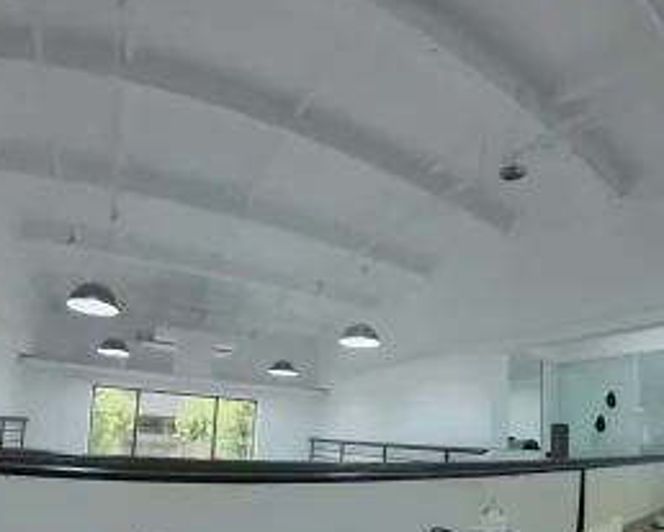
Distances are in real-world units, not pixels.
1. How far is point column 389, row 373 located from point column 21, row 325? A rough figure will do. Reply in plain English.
It's about 5.5 meters.
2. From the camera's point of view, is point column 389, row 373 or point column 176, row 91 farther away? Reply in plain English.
The farther one is point column 389, row 373.
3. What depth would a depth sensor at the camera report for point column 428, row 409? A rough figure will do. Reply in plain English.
I'd say 4.9 meters.
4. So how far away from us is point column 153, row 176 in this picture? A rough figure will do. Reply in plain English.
4.1 meters.
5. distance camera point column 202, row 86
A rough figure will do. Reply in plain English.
3.1 meters.
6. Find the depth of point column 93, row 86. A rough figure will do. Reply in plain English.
3.0 meters, roughly.
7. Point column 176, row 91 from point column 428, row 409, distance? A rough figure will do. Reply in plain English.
The distance is about 4.5 meters.
